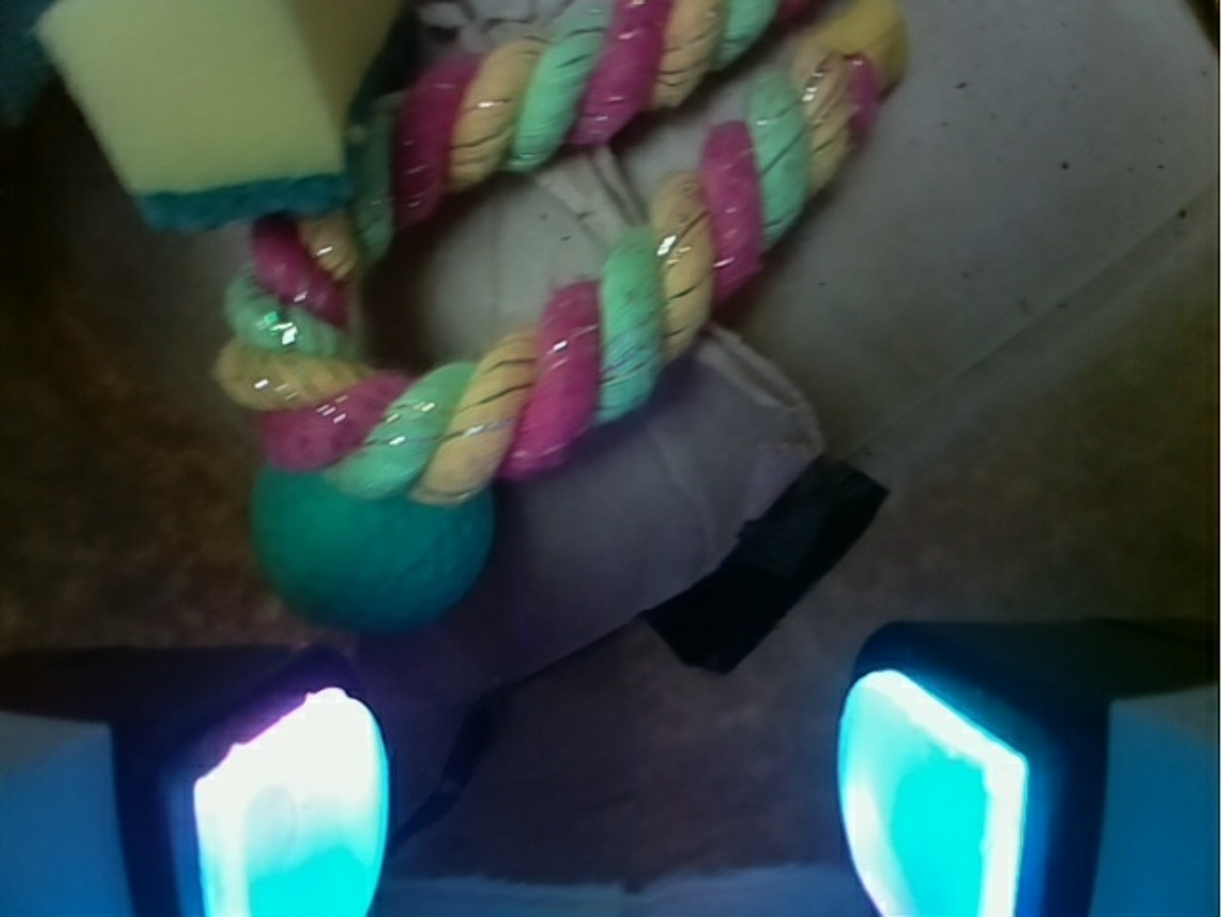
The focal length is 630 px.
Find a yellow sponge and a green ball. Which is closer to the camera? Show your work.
Yellow sponge: at (218, 100), depth ≈ 6.1 cm
Green ball: at (354, 564), depth ≈ 9.3 cm
Compare the depths: 6.1 < 9.3
Closer: yellow sponge
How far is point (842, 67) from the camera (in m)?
0.08
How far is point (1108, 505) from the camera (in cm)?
8.5
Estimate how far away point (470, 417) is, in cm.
7.9
